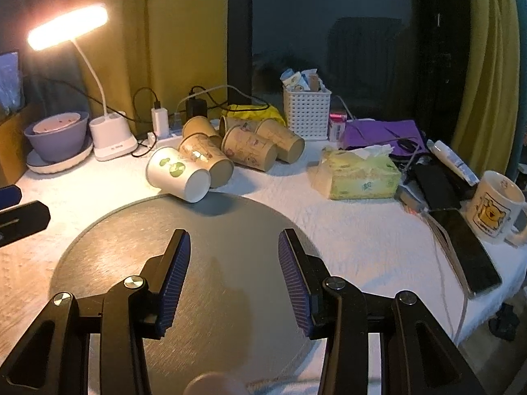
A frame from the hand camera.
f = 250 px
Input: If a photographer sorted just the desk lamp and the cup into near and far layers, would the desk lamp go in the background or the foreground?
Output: the background
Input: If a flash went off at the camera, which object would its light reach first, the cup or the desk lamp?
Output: the cup
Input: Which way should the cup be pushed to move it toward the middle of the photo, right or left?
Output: right
